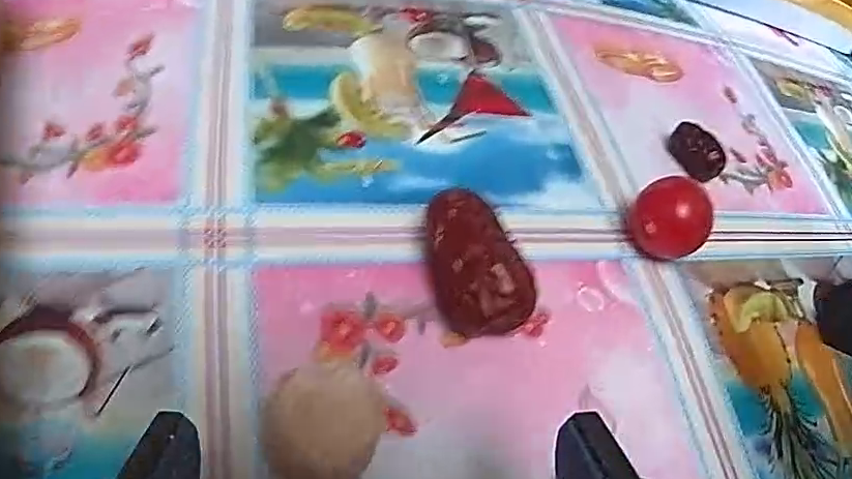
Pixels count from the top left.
In this image, would the dark round fruit @ (701, 156) be right or left of the red date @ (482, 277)?
1. right 2. left
1.
In this gripper camera view, is the red date narrow enough to fit between fingers that open to 1 cm?
1. No 2. Yes
1.
To bring the dark round fruit @ (701, 156) over to the red date, does the robot need to move it down or up in the image?
1. up 2. down
2.
